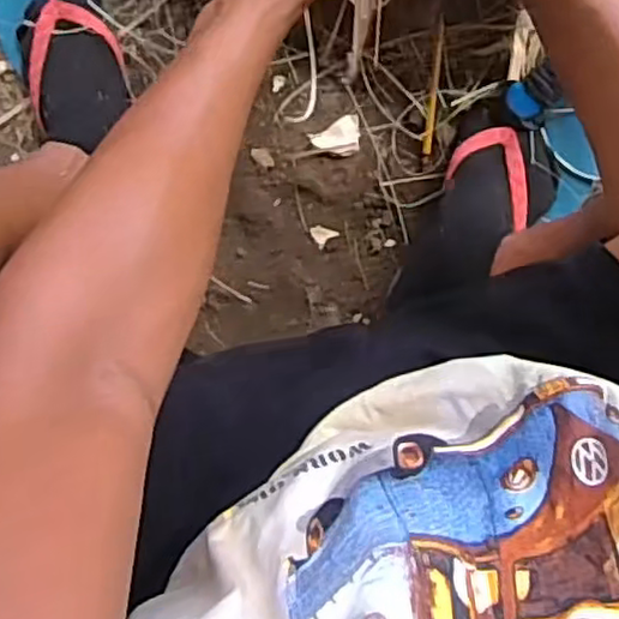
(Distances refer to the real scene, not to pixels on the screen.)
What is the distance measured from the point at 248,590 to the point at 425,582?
0.079 m

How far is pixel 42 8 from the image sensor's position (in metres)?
0.715

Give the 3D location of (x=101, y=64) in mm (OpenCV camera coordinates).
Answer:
(-186, -223, 707)

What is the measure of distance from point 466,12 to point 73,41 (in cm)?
35.7

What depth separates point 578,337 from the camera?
47.0 centimetres

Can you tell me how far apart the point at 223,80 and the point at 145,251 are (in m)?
0.105

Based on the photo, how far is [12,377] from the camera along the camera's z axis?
0.295 m

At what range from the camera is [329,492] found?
37.1 centimetres

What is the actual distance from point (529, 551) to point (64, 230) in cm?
23.7

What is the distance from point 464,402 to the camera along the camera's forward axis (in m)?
0.429

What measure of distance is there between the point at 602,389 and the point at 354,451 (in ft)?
0.410

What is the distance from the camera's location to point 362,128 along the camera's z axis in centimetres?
72.6

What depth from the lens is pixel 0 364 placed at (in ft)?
0.976

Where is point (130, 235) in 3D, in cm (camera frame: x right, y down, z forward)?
(-7.5, -3.3, 34.0)

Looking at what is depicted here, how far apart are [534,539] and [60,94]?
1.861ft

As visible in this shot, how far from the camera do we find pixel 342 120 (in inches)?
28.21

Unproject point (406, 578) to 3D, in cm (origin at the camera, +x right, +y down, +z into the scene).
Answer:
(3.6, 9.6, 29.6)

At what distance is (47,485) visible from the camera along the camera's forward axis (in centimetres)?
27.2
